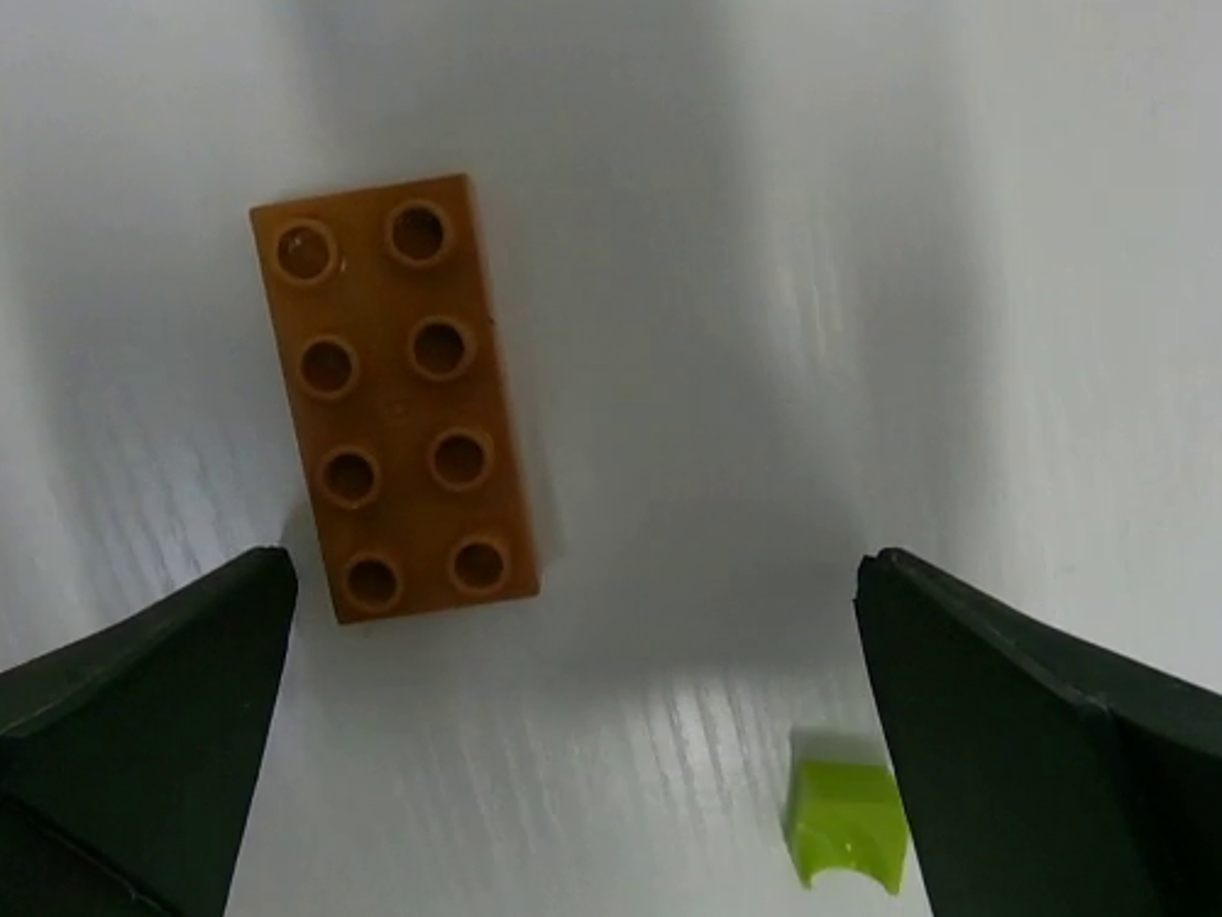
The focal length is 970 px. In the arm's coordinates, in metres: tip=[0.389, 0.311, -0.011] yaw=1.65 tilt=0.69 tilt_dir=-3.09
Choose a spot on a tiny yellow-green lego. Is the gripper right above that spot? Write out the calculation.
Tiny yellow-green lego: at (846, 808)
Where the gripper would land: (571, 565)
Gap right in the picture ≈ 0.044 m
Gap up in the picture ≈ -0.040 m
Picture right, in the arm's axes = (cos(yaw), sin(yaw)) = (cos(1.65), sin(1.65)) = (-0.079, 0.997)
Picture up, in the arm's axes = (-sin(yaw), cos(yaw)) = (-0.997, -0.079)
Move = gap right × picture right + gap up × picture up = 0.044 × (-0.079, 0.997) + (-0.040) × (-0.997, -0.079) = (0.036, 0.047) m
Goal = tip + move = (0.389, 0.311) + (0.036, 0.047) = (0.425, 0.358) m
Distance to move = √(0.036² + 0.047²) = 0.059 m
Lined up (within 0.02 m)? 0.059 ≥ 0.02, so no
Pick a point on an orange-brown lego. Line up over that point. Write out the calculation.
Orange-brown lego: at (372, 275)
Where the gripper would land: (571, 565)
Gap right in the picture ≈ -0.028 m
Gap up in the picture ≈ 0.045 m
Picture right, in the arm's axes = (cos(yaw), sin(yaw)) = (cos(1.65), sin(1.65)) = (-0.079, 0.997)
Picture up, in the arm's axes = (-sin(yaw), cos(yaw)) = (-0.997, -0.079)
Move = gap right × picture right + gap up × picture up = -0.028 × (-0.079, 0.997) + 0.045 × (-0.997, -0.079) = (-0.043, -0.031) m
Goal = tip + move = (0.389, 0.311) + (-0.043, -0.031) = (0.346, 0.280) m
Distance to move = √((-0.043)² + (-0.031)²) = 0.053 m
Already lined up (within 0.02 m)? 0.053 ≥ 0.02, so no
